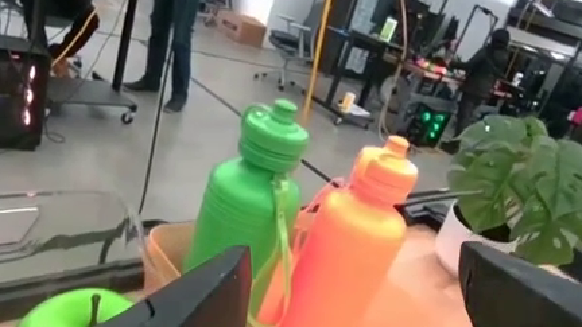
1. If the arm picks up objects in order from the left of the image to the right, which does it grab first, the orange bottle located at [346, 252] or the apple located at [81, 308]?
the apple
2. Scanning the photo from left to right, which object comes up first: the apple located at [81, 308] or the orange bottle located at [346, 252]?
the apple
